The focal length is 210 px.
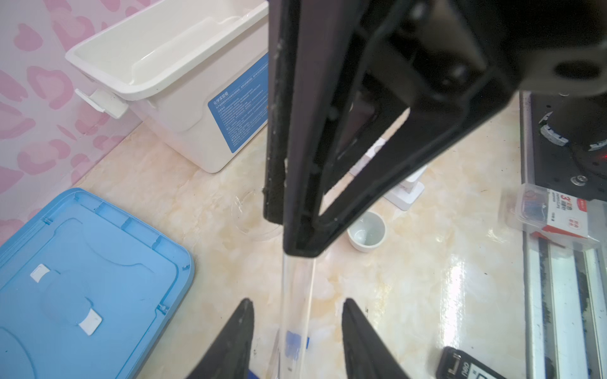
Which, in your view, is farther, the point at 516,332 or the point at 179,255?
the point at 179,255

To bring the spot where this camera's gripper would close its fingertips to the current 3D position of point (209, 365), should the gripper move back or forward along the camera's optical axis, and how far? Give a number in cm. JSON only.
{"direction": "back", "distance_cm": 3.4}

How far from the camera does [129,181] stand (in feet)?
1.309

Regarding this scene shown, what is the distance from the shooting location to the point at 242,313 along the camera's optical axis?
82mm

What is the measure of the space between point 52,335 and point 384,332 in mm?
405

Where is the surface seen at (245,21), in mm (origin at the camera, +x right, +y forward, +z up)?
(-63, 269, 199)

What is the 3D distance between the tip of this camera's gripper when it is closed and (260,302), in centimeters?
18.5

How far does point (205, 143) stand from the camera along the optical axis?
317mm

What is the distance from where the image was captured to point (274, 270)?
0.902ft

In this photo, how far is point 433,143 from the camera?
6.3cm

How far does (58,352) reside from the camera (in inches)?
10.08

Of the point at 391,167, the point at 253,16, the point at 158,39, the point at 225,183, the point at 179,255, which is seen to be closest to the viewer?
the point at 391,167

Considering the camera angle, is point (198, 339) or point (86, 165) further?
point (86, 165)

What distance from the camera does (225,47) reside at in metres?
0.269

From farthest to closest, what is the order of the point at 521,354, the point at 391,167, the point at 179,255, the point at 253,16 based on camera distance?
the point at 179,255
the point at 253,16
the point at 521,354
the point at 391,167

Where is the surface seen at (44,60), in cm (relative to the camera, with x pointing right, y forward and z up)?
(-43.8, 36.9, 21.0)

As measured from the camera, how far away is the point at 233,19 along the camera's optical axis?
46.7cm

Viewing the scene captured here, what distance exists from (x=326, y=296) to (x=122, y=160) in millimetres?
463

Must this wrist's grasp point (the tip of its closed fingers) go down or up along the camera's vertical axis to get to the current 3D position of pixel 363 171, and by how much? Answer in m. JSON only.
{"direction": "up", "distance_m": 0.056}

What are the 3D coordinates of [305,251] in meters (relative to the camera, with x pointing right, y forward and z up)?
(0.003, 0.072, -0.020)

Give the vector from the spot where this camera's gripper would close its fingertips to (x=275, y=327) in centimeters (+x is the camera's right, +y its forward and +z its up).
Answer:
(-2.2, 14.7, -9.6)

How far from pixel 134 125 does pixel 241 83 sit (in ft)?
1.214

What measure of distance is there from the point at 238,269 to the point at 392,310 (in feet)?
0.625

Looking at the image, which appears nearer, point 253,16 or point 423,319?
point 423,319

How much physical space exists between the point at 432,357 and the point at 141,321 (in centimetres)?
32.9

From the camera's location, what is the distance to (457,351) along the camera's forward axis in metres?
0.193

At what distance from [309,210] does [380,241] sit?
19.7 centimetres
